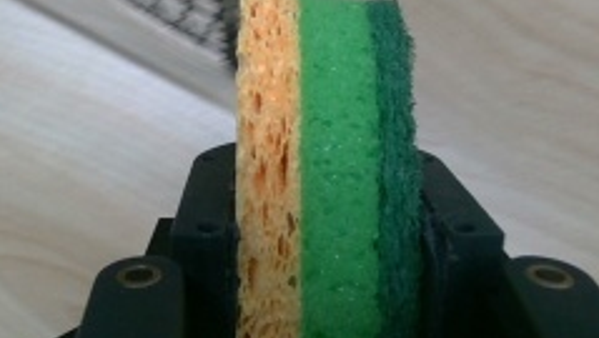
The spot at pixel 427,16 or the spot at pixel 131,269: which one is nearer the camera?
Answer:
The spot at pixel 131,269.
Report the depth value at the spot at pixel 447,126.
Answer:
9.1in.
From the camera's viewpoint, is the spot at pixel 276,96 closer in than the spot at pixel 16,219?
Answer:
Yes.
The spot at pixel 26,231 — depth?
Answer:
8.4in.
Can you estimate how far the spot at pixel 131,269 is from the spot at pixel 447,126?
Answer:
7.2in.
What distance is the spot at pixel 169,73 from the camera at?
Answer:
8.9in.
